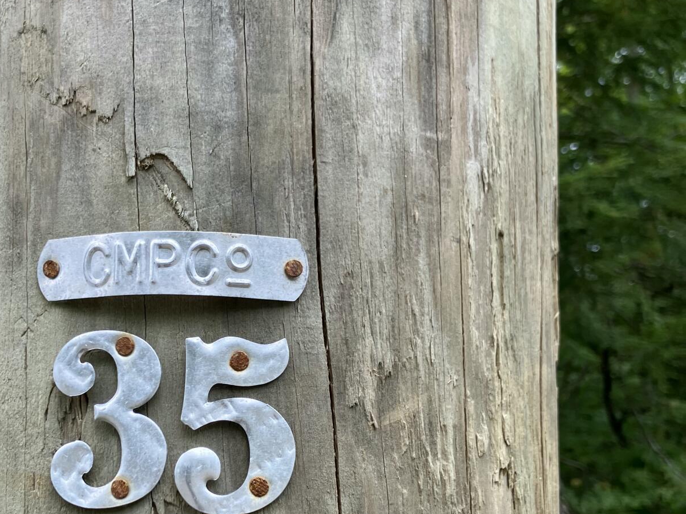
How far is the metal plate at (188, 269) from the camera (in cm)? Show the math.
Endpoints: (36, 266), (308, 266)
Physical size ≈ 7.8 cm
Size in pixels = 308 - 36 = 272 px
Focal length ≈ 920 px
Depth = focal length × physical size / size in pixels = 920 × 7.8 / 272 = 26.4 cm
